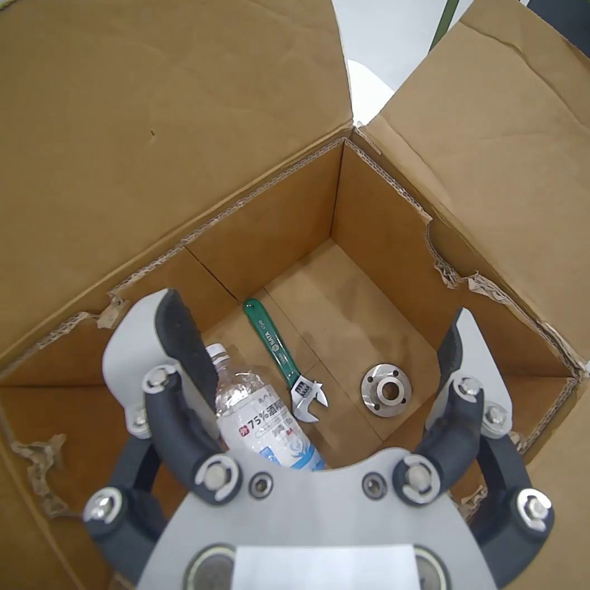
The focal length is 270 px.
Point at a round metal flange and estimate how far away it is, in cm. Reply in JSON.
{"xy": [386, 390], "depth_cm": 28.7}
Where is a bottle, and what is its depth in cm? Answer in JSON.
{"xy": [255, 420], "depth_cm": 22.6}
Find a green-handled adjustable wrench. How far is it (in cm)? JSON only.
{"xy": [304, 390], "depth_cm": 28.9}
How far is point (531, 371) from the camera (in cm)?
19.6
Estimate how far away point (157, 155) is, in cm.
13.7
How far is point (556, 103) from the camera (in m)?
0.150
